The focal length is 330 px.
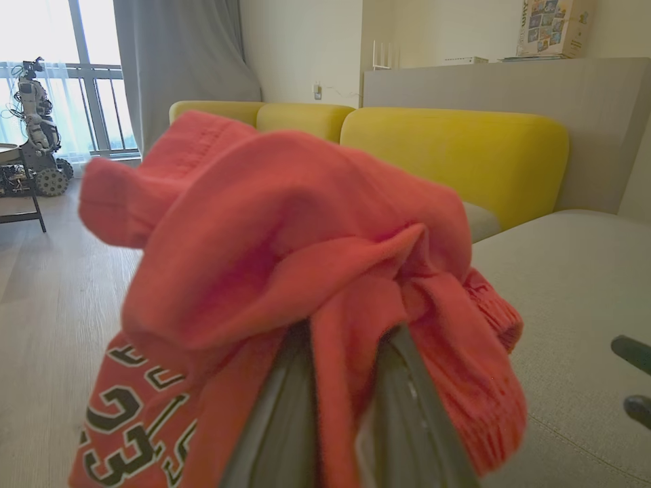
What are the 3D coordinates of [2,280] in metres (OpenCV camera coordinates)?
(-1.289, 0.147, 1.386)

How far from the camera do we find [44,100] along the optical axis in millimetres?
2474

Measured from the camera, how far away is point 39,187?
2.432 meters

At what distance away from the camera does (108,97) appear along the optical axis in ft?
10.175

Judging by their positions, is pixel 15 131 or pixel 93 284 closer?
pixel 93 284

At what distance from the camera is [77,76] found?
2.941 m

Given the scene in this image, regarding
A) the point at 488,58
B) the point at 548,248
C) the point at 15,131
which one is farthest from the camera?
the point at 15,131

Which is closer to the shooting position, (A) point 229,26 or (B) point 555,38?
(B) point 555,38

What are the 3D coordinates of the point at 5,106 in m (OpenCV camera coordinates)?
(-2.484, -1.073, 2.632)

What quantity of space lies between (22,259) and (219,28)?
255.1cm

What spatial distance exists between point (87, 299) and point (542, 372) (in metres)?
1.417

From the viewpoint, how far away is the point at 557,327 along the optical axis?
1.580 feet

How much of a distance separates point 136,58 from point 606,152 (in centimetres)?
333.6

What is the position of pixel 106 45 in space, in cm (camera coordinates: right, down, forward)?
(-195.8, -177.9, 299.3)

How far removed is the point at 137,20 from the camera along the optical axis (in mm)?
2762

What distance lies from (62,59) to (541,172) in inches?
144.70

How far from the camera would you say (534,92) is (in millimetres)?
1204

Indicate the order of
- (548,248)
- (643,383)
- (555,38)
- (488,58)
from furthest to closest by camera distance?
(488,58)
(555,38)
(548,248)
(643,383)

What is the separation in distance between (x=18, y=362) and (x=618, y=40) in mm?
2226

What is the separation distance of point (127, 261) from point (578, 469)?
1.666 m

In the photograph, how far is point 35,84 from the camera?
2.446 metres

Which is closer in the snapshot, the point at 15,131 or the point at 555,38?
the point at 555,38

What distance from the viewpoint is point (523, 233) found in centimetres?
81.5
